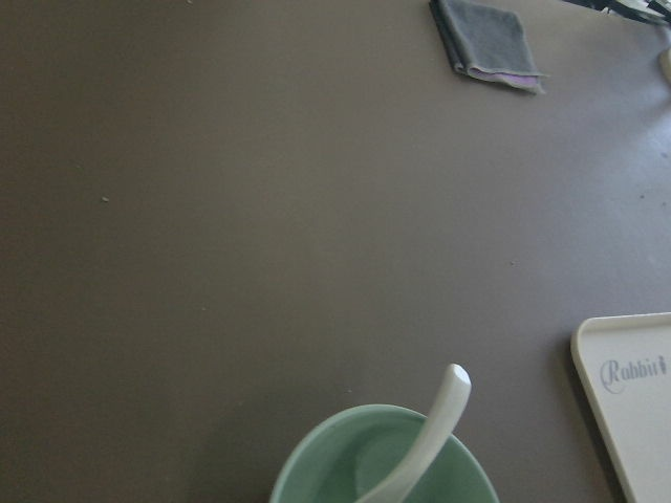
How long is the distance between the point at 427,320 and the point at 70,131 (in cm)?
29.3

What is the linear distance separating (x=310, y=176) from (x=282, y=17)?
19.9 centimetres

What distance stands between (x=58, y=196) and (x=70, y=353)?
0.344 feet

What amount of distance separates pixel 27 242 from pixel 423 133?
36.0 centimetres

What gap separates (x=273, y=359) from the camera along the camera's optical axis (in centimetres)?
31.8

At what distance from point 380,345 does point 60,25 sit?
1.138 feet

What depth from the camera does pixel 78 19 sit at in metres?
0.386

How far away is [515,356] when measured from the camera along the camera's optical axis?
401mm

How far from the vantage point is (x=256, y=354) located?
12.39 inches

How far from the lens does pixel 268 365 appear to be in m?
0.315

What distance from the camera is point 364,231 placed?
40.1 cm

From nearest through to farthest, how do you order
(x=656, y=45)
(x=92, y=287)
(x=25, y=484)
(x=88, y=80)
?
(x=25, y=484) < (x=92, y=287) < (x=88, y=80) < (x=656, y=45)

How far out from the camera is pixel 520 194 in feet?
1.682

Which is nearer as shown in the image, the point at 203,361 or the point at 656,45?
the point at 203,361

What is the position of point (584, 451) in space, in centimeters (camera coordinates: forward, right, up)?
(38.3, 19.6, -15.5)

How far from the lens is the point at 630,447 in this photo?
404 mm

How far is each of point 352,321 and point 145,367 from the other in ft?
0.471

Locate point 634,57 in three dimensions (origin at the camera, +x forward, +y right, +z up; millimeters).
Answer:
(841, 518, 342)

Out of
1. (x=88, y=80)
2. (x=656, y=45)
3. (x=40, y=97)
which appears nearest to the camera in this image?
(x=40, y=97)

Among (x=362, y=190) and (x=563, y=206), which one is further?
(x=563, y=206)

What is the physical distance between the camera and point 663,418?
434 mm

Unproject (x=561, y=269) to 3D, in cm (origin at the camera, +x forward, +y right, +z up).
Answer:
(48.1, 22.2, -1.5)

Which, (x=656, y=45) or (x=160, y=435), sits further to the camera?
(x=656, y=45)
